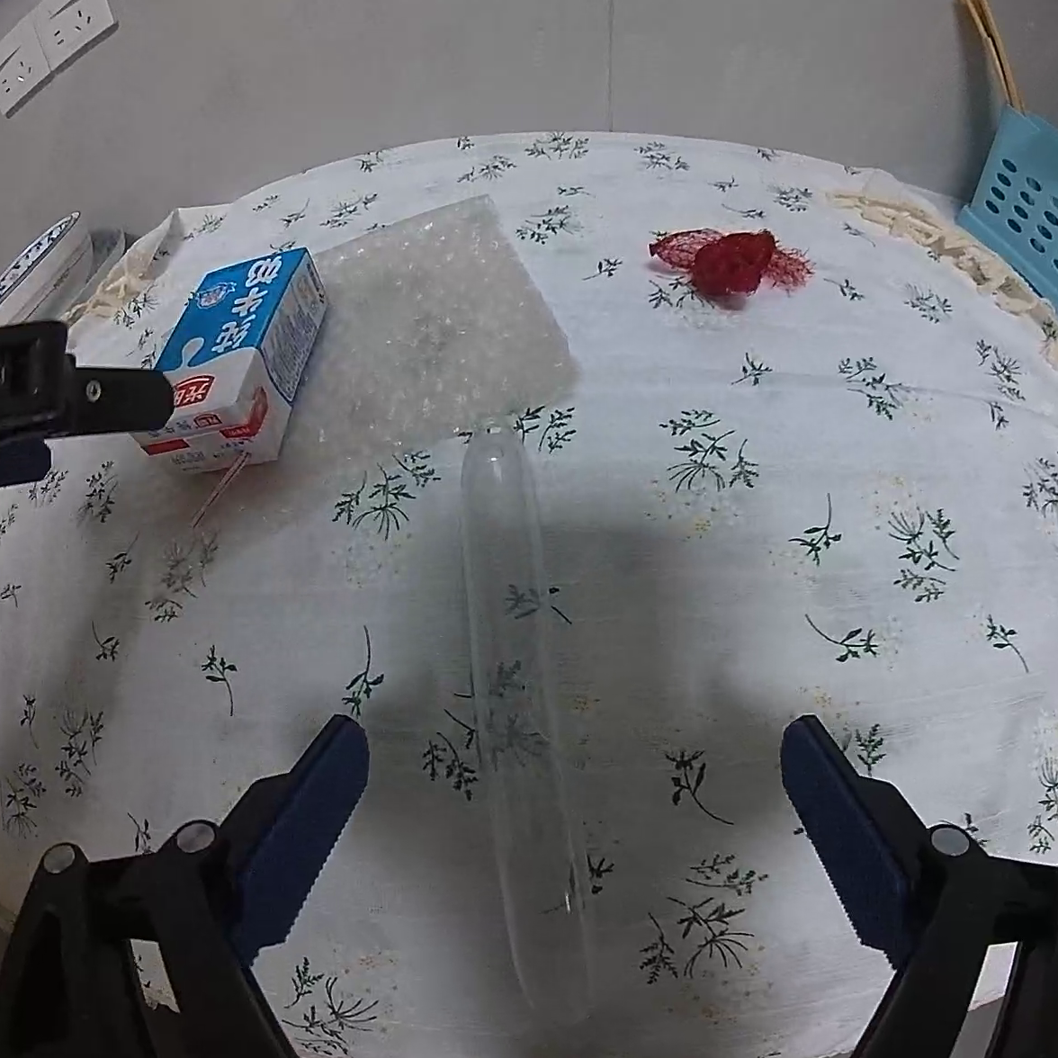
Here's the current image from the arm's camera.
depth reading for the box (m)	0.183
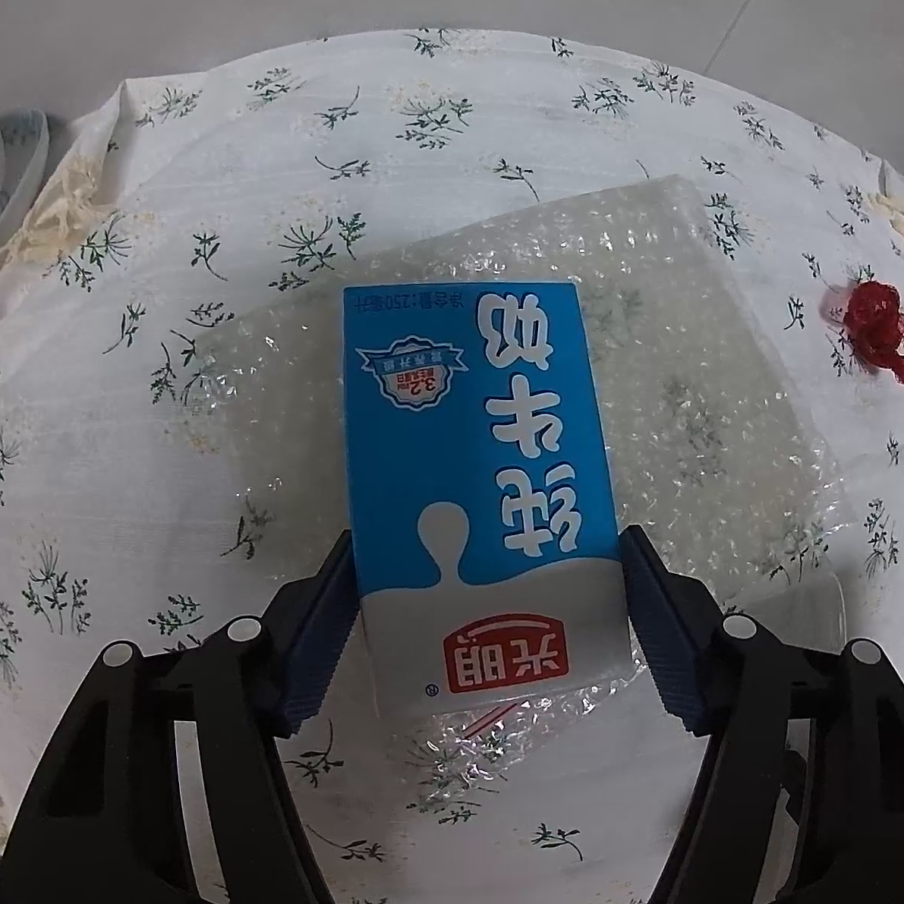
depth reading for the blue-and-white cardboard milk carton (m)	0.107
